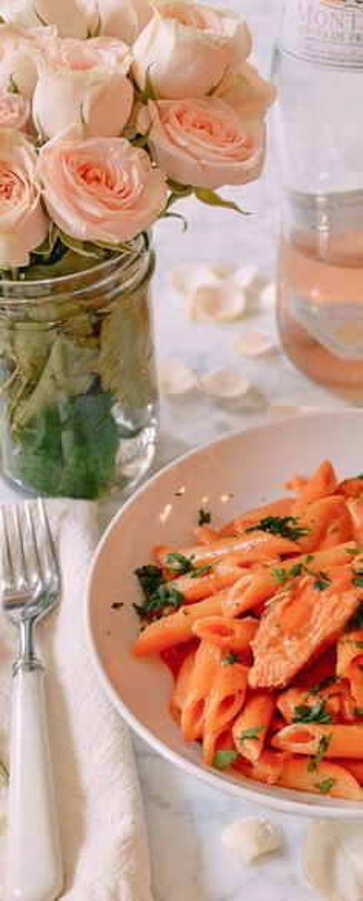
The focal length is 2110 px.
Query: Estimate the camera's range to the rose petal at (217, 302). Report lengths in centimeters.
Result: 114.7cm.
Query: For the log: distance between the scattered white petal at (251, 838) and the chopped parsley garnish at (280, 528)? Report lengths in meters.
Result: 0.142m.
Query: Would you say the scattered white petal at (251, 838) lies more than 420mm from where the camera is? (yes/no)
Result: Yes.
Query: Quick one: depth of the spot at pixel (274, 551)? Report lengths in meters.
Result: 0.903m.
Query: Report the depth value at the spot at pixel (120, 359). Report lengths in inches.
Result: 38.1in.
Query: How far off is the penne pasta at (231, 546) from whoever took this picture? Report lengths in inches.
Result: 36.3in.
